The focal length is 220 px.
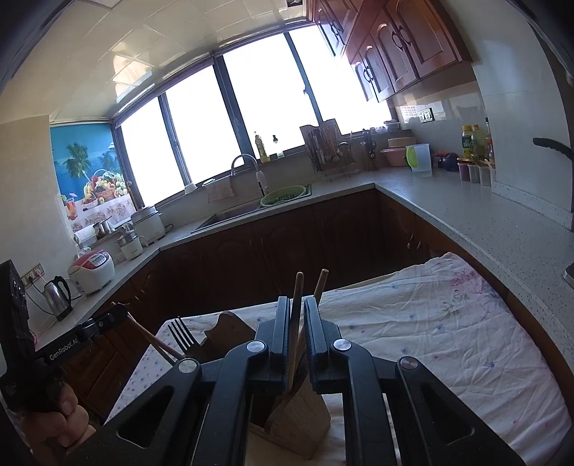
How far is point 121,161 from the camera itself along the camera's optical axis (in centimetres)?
172.0

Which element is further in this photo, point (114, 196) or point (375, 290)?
point (114, 196)

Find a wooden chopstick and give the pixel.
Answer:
[298,287]

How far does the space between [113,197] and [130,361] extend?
5.199 ft

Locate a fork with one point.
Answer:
[181,333]

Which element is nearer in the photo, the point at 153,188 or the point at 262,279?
the point at 262,279

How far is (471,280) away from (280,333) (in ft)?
1.415

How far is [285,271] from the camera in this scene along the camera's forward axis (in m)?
1.326

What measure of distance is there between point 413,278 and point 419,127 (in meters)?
1.400

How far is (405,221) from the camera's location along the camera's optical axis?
77.4 cm

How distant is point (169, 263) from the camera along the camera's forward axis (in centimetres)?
137.2

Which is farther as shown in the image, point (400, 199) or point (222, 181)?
point (222, 181)

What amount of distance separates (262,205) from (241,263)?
14.97 inches

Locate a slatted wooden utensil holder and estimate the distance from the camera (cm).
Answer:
(305, 412), 15.4 cm

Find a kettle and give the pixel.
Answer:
(57, 298)

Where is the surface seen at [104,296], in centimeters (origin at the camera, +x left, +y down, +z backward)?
(96.7, 25.9, -81.1)

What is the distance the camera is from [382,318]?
34.4 cm

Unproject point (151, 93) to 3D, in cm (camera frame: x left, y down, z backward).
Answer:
(139.1, -151.8, -145.4)

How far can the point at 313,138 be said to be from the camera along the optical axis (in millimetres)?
1324

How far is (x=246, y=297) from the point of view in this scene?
4.704 feet

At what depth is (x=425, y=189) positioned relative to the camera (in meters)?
0.727
